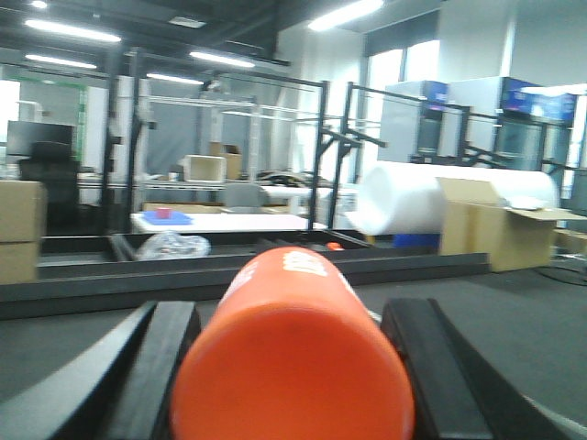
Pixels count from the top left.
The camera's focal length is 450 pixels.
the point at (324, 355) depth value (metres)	0.088
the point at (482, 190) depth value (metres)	1.884
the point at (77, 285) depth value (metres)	0.959
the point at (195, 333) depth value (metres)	0.109
